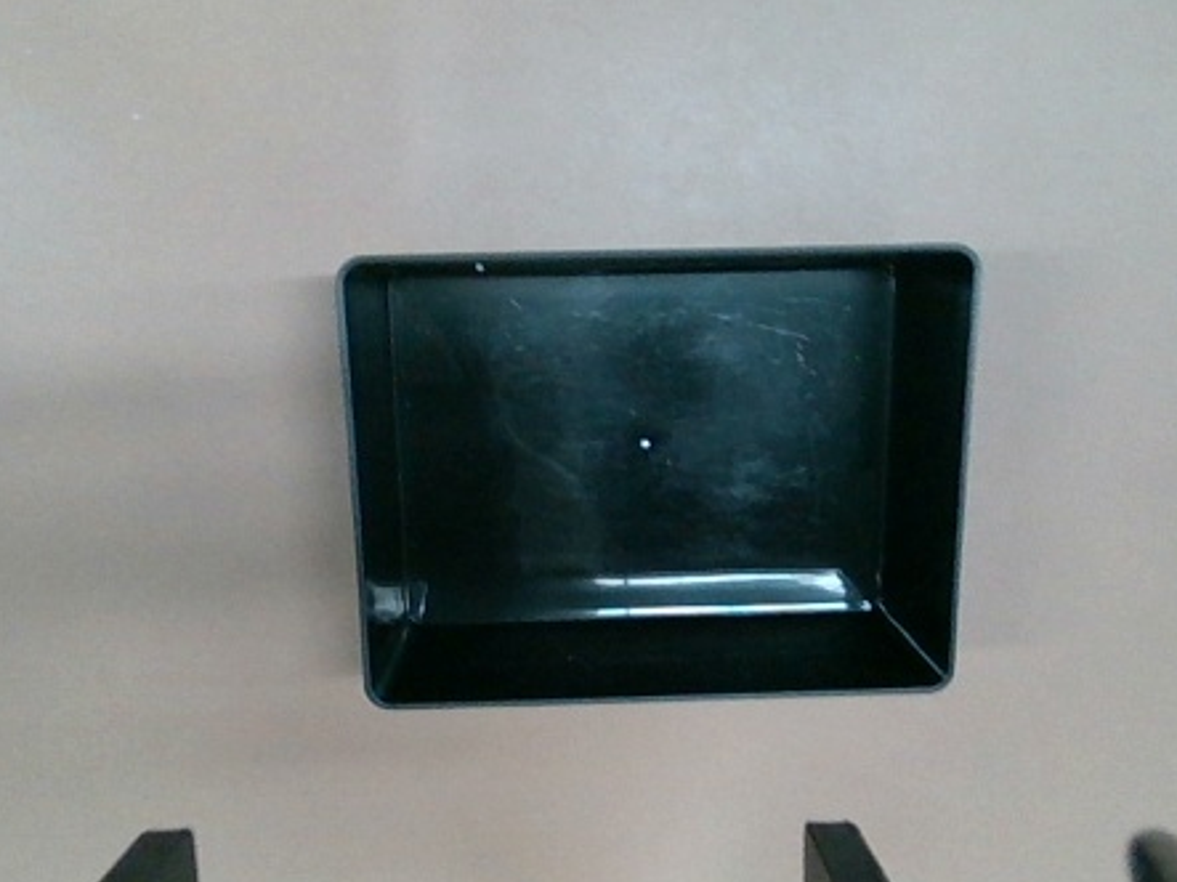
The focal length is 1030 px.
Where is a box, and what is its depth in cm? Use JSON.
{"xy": [660, 471], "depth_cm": 63.5}
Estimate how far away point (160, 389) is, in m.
0.618
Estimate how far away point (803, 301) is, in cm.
61.2
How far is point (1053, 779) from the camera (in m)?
0.684
